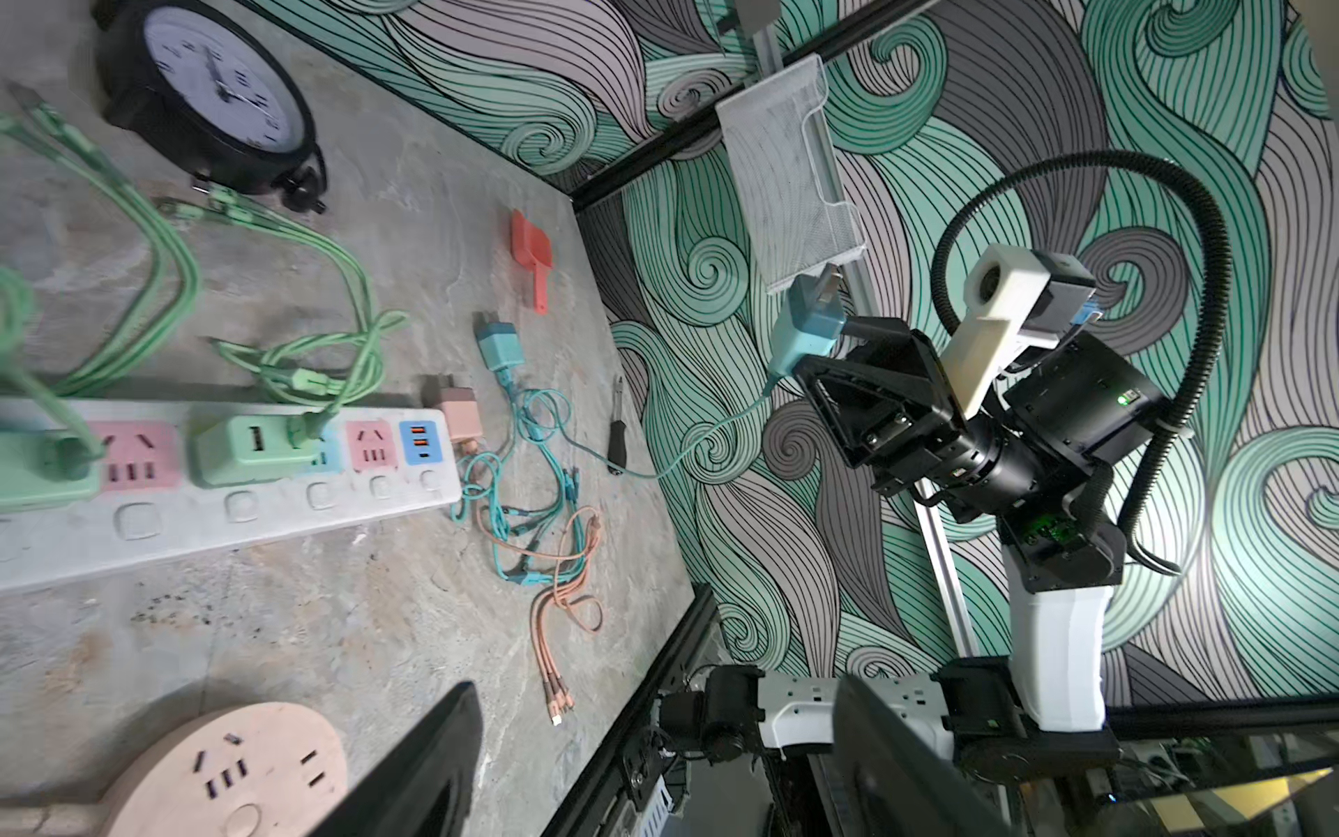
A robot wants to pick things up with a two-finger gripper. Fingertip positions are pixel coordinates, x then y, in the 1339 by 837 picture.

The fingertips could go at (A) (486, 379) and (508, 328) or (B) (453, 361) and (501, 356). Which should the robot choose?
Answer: A

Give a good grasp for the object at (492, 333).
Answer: [[474, 346], [516, 369]]

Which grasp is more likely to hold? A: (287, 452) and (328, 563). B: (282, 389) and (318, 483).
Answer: B

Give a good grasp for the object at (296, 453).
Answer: [[267, 393], [298, 484]]

